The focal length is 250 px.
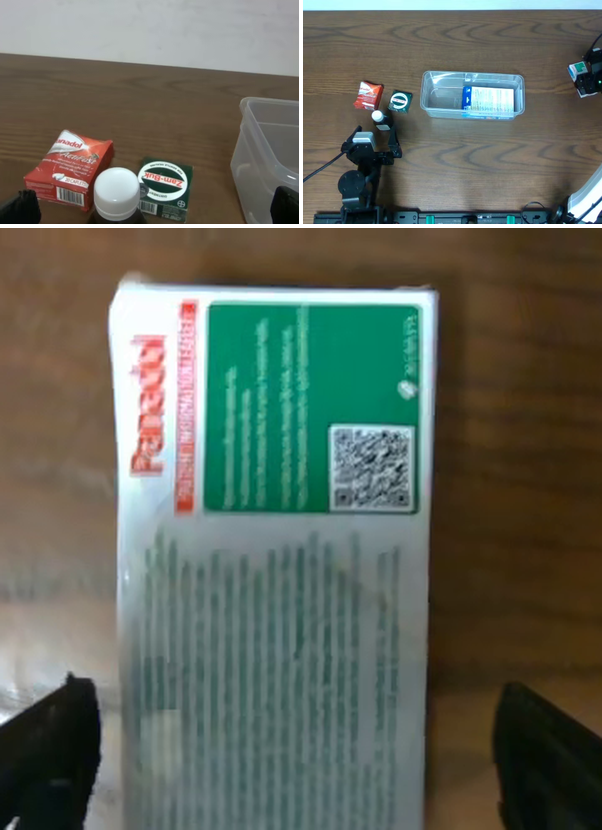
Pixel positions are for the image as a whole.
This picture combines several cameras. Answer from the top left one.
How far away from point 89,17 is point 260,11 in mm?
381

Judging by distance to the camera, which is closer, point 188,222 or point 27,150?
point 188,222

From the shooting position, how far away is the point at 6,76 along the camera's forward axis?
507 millimetres

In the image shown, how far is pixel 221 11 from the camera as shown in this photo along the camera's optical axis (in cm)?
54.0

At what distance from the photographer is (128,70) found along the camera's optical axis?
1.886 feet

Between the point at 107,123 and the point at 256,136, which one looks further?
the point at 107,123

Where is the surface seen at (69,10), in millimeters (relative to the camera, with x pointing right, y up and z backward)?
(-176, 226, -544)

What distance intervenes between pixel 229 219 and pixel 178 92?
0.937ft

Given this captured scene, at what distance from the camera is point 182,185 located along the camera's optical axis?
27.2cm

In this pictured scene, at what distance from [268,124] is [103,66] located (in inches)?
15.49

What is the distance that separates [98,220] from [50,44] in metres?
0.523

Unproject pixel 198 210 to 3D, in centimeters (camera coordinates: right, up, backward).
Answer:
(5.6, -11.2, -27.6)

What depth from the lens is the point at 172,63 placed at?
0.608 metres

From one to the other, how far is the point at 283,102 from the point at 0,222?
12.21 inches

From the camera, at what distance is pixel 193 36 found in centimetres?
57.1

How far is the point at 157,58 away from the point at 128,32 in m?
0.090

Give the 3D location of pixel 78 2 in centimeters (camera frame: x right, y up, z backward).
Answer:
(-15.5, 23.8, -53.5)

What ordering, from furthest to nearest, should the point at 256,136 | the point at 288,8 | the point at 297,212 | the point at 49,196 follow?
the point at 288,8 → the point at 49,196 → the point at 256,136 → the point at 297,212

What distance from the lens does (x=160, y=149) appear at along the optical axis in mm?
357

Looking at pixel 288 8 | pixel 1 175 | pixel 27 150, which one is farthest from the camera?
pixel 288 8

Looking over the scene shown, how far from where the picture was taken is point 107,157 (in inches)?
11.95

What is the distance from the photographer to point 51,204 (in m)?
0.268

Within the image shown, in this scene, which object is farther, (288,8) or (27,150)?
(288,8)
